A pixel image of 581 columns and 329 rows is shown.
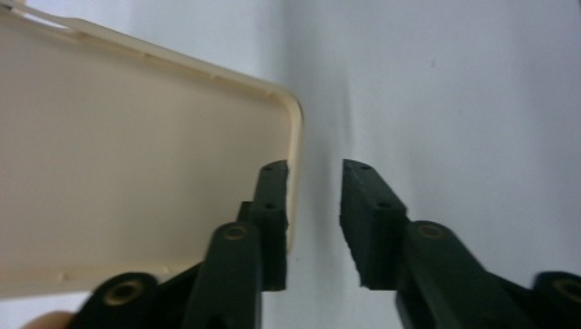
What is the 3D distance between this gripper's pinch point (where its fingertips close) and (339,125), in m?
0.065

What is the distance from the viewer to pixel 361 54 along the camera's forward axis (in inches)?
6.59

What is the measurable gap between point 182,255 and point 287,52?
13.4 centimetres

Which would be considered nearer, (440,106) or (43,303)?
(440,106)

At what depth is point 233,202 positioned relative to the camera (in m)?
0.146

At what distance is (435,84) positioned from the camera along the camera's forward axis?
5.86 inches

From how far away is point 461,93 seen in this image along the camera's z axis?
14.3 cm

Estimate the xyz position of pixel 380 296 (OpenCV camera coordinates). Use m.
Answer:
(0.045, 0.065, 0.147)

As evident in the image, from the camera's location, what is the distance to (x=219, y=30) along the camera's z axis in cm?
21.8

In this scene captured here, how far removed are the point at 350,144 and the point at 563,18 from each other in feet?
0.351

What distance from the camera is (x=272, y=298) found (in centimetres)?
17.2

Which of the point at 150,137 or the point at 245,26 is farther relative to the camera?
the point at 245,26

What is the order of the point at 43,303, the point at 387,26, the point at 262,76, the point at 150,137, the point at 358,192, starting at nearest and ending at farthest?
the point at 358,192
the point at 150,137
the point at 387,26
the point at 262,76
the point at 43,303

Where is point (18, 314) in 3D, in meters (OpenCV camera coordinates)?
(-0.266, 0.147, 0.291)

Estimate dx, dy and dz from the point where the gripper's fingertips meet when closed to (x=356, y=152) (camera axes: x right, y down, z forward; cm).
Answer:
(2.7, -1.4, 4.9)

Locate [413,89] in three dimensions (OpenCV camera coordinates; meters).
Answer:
(0.063, -0.039, 0.153)

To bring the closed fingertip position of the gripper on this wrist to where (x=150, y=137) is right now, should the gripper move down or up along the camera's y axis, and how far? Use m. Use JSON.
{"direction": "up", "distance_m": 0.020}

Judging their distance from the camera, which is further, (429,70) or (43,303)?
(43,303)

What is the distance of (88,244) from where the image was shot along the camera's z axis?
0.135 m

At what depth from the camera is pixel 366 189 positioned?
0.082 meters

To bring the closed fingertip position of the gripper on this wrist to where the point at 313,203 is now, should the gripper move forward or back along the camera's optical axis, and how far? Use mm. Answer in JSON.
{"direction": "forward", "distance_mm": 56}

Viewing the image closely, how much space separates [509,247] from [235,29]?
0.677 feet

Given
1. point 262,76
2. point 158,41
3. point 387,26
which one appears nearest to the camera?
point 387,26

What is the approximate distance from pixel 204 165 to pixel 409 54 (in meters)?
0.119

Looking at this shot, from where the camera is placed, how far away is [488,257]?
0.428 feet

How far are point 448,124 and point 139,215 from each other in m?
0.154

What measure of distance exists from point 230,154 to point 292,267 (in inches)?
2.97
